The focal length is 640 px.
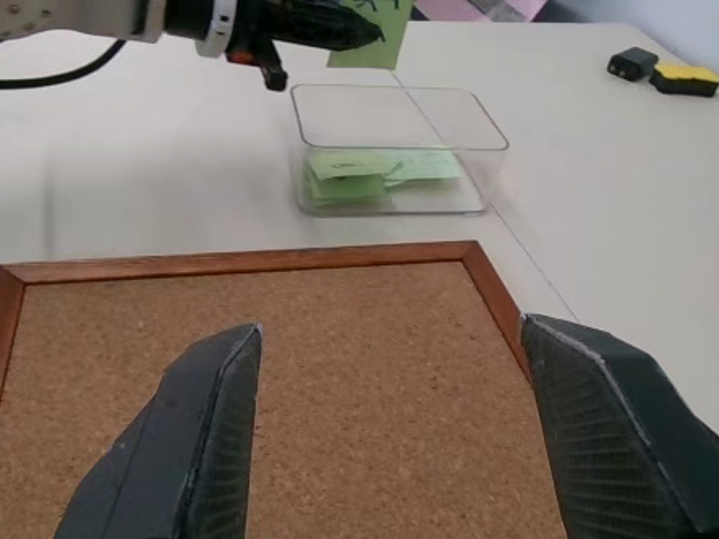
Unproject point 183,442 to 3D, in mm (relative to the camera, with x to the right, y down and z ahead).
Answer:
(-19, 19, 67)

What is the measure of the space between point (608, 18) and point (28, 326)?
0.954 meters

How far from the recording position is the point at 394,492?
0.274m

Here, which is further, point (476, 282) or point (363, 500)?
point (476, 282)

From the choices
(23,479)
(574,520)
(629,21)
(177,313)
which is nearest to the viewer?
(574,520)

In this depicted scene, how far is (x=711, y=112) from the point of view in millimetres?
687

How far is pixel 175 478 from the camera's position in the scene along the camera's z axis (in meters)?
0.062

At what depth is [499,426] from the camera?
31.1 centimetres

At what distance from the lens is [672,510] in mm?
62

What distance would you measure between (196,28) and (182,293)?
0.156 meters

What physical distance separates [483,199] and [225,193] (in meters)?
0.192

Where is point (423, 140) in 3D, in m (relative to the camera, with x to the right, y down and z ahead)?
(0.049, -0.100, 0.493)

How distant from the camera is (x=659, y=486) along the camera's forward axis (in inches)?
2.49

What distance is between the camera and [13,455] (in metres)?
0.260

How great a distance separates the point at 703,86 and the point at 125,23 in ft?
2.063

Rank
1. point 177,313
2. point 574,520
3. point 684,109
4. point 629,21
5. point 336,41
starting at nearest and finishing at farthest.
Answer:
point 574,520 → point 177,313 → point 336,41 → point 684,109 → point 629,21

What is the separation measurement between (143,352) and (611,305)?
28.8 cm

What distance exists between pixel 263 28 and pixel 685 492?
1.224ft

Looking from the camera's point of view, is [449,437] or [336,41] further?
[336,41]

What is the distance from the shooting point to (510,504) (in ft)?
0.912

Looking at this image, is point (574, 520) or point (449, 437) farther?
point (449, 437)

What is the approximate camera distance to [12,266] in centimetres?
34.3

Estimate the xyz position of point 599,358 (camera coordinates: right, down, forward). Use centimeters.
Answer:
(2.9, 1.1, 7.9)
